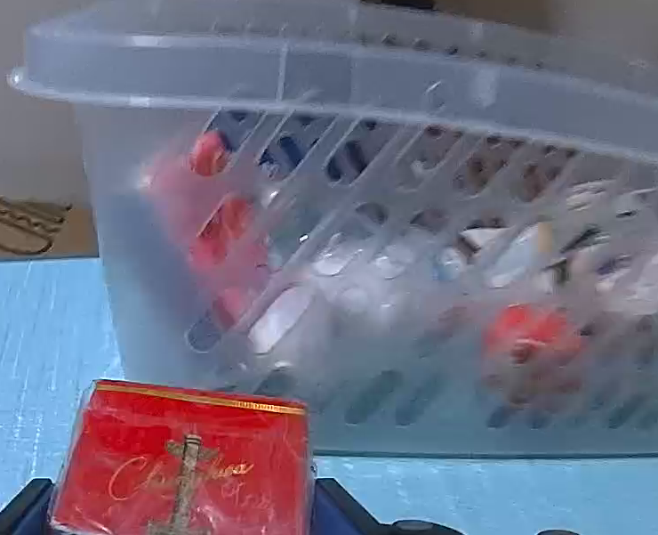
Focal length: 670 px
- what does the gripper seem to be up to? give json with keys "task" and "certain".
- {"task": "holding or picking up a flat item, maybe to move it in or out of a container", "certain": false}
- How far back from the lens is the spot at (188, 482)? Measure in millimeters. Return JSON.
- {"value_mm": 130}
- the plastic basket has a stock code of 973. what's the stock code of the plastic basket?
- it's 973
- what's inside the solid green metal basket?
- the basket is actually clear, see-through plastic, and it holds a jumble of mixed items.
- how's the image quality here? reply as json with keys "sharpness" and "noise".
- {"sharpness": "soft and a bit blurry", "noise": "somewhat grainy"}
